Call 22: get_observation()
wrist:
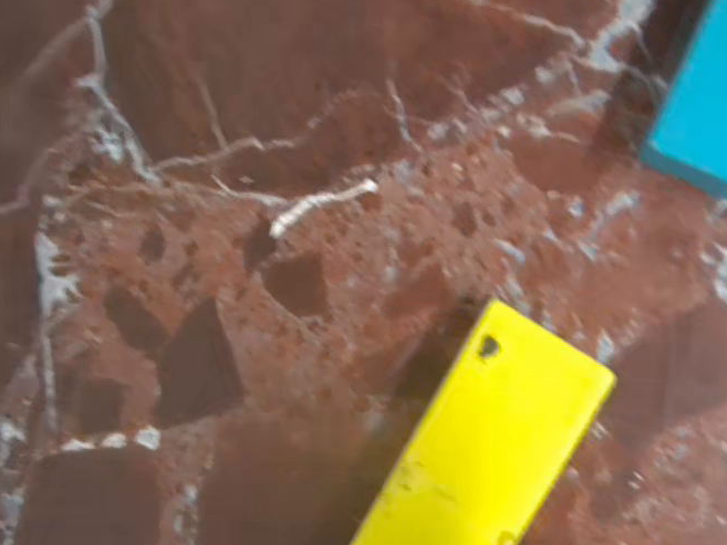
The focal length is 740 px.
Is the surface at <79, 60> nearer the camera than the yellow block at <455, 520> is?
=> no
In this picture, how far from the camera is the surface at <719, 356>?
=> around 159 millimeters
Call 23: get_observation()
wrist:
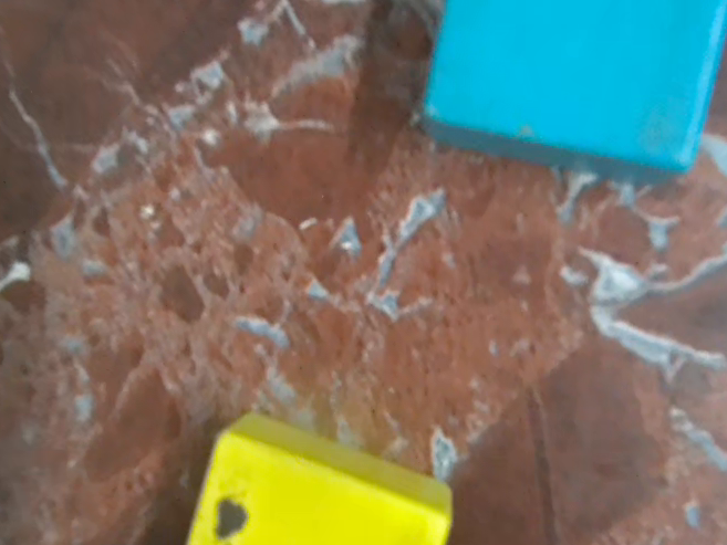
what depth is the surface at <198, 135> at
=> around 100 millimeters
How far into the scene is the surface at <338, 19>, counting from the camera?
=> around 98 millimeters
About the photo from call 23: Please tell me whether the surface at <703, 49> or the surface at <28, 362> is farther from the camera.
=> the surface at <28, 362>
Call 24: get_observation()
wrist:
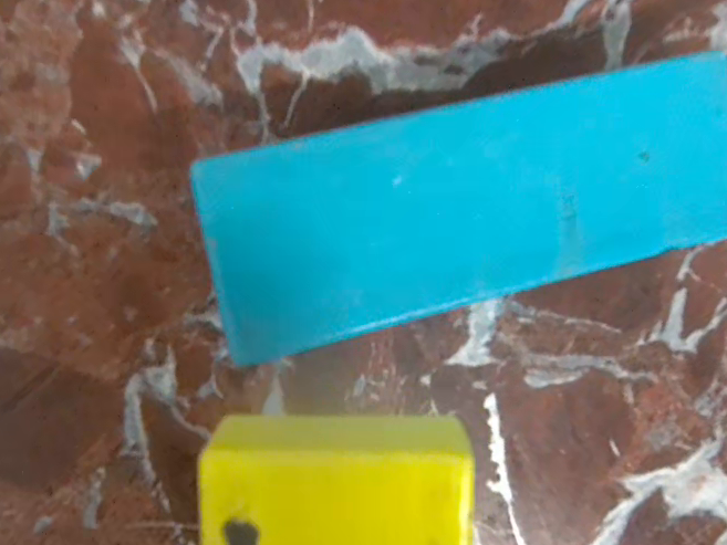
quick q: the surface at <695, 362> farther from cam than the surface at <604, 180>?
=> yes
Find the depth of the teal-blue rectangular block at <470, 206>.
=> around 118 millimeters
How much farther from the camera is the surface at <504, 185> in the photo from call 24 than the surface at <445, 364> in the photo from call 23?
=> 22 millimeters
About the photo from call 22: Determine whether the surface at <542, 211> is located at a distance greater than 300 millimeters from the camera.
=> no
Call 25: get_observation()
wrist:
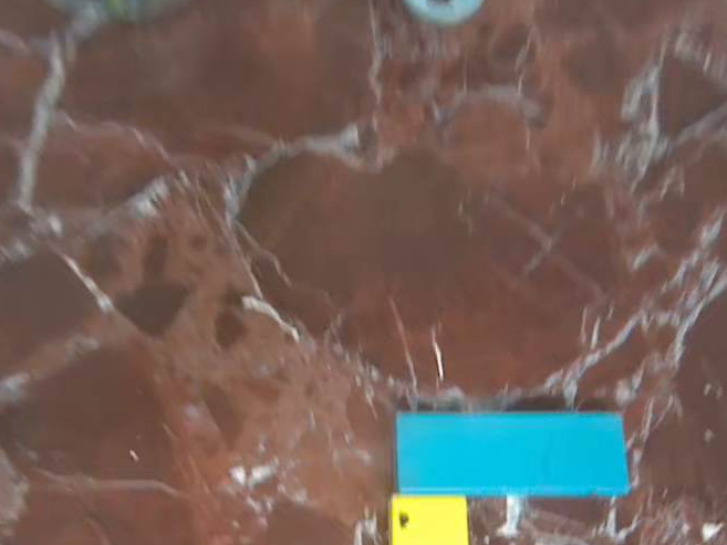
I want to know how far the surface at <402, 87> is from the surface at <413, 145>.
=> around 29 millimeters
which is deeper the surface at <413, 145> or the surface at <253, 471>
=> the surface at <413, 145>
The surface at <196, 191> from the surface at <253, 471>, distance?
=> around 118 millimeters
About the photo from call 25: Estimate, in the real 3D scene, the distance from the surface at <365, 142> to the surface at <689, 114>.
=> around 155 millimeters
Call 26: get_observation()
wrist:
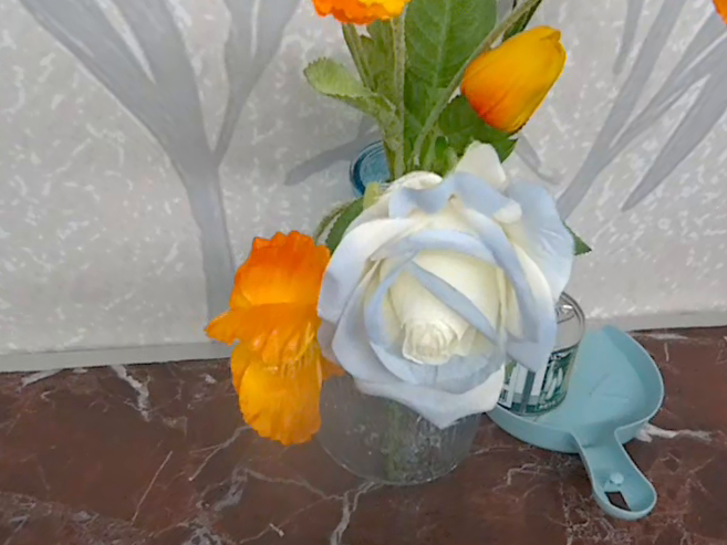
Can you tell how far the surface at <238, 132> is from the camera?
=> around 536 millimeters
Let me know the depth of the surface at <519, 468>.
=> around 523 millimeters
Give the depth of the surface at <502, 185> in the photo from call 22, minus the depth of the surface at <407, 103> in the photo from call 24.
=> 40 millimeters
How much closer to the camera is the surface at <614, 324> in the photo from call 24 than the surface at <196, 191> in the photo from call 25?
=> 188 millimeters
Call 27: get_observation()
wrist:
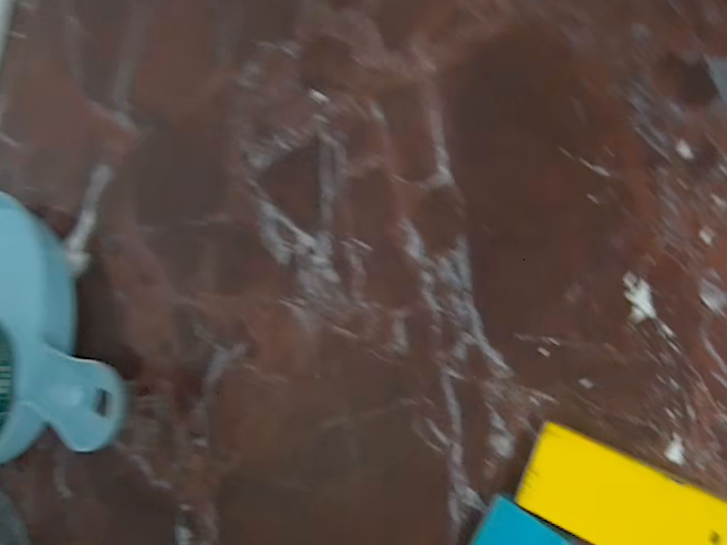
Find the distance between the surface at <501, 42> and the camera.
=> around 309 millimeters
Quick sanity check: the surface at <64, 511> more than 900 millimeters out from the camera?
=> no
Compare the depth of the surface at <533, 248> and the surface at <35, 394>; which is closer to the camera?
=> the surface at <533, 248>
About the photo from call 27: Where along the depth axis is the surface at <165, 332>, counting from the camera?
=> around 364 millimeters
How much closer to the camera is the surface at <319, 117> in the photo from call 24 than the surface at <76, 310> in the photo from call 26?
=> 470 millimeters
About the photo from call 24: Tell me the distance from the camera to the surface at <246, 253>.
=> around 109 millimeters
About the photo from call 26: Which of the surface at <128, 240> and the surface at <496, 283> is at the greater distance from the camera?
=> the surface at <128, 240>
